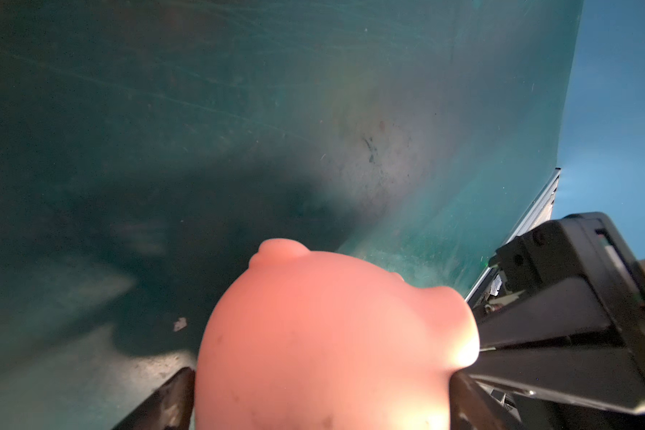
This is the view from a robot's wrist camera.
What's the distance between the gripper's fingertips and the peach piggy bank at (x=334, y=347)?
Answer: 2.7 cm
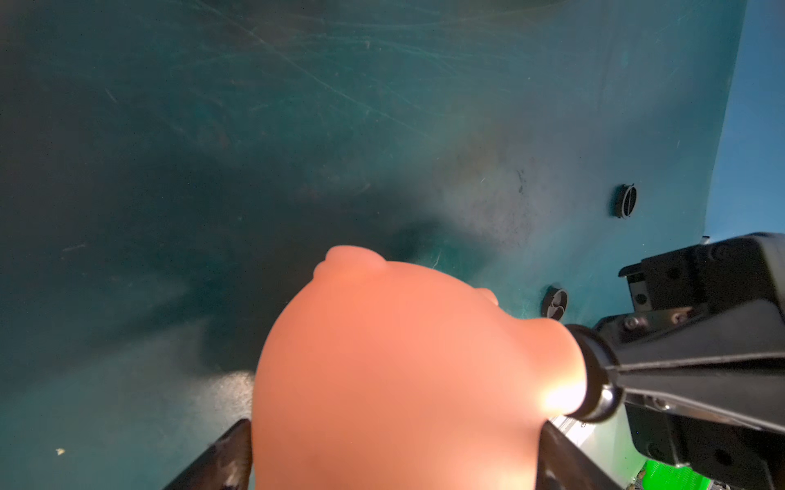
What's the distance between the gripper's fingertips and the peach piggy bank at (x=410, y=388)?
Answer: 2.7 cm
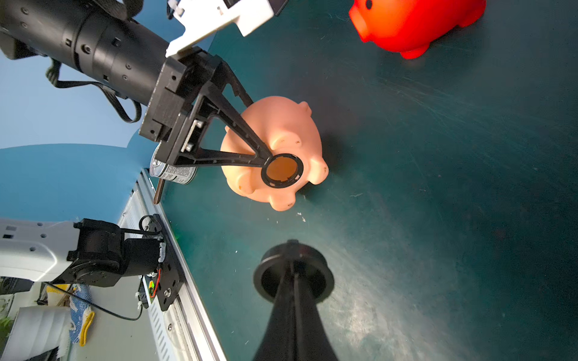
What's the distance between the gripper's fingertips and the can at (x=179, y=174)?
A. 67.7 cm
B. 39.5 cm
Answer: B
